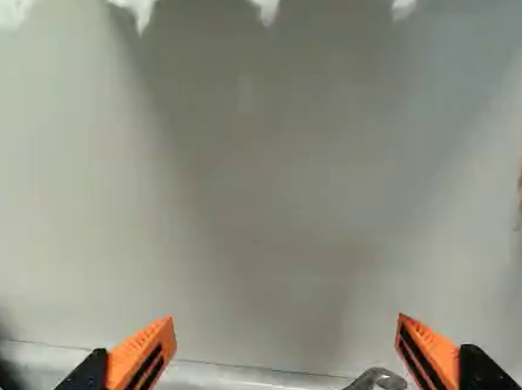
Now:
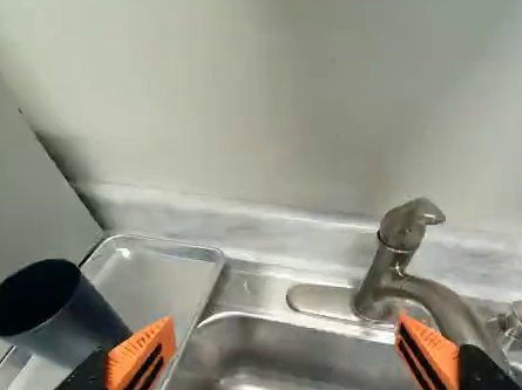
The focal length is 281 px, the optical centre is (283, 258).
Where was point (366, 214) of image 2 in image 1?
[312, 373]
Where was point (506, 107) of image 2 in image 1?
[433, 279]
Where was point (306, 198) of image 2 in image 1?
[248, 358]
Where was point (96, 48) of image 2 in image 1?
[12, 229]
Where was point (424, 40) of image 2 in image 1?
[337, 228]
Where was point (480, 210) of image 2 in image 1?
hidden
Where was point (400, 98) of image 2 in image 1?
[326, 273]
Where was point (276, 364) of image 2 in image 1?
out of view
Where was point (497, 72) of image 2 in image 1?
[416, 251]
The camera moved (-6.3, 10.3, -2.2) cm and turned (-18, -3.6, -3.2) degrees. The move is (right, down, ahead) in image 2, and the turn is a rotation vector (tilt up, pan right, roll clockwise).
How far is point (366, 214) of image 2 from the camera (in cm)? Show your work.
In image 1: (312, 373)
Lens distortion: small
Without the rotation = (312, 373) rotated by (18, 3.6, 3.2) degrees = (324, 281)
Parallax in y = 281 - 214 = 67 px
Pixels from centre = 281 - 258 = 23 px
Depth = (focal length * move down - pixels from centre * move ahead) / parallax = (281 * 10.3 - 23 * (-2.2)) / 67 = (2894.3 - (-50.6)) / 67 = 2944.9 / 67 = 44.0 cm
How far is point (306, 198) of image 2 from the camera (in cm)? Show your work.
In image 1: (248, 358)
Lens distortion: small
Without the rotation = (248, 358) rotated by (18, 3.6, 3.2) degrees = (265, 264)
Parallax in y = 264 - 198 = 66 px
Pixels from centre = 264 - 258 = 6 px
Depth = (focal length * move down - pixels from centre * move ahead) / parallax = (281 * 10.3 - 6 * (-2.2)) / 66 = (2894.3 - (-13.2)) / 66 = 2907.5 / 66 = 44.1 cm
